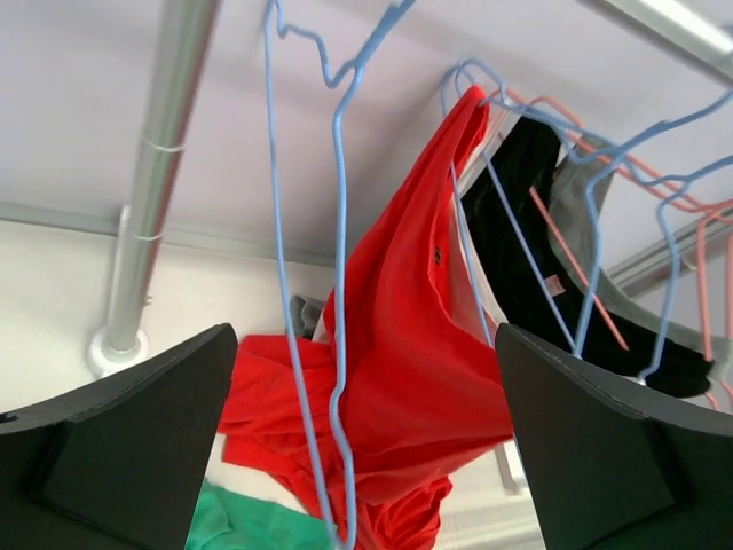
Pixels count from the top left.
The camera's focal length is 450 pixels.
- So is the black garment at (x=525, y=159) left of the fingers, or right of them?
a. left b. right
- b
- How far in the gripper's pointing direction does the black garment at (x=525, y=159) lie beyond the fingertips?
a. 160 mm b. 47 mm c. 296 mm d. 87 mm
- c
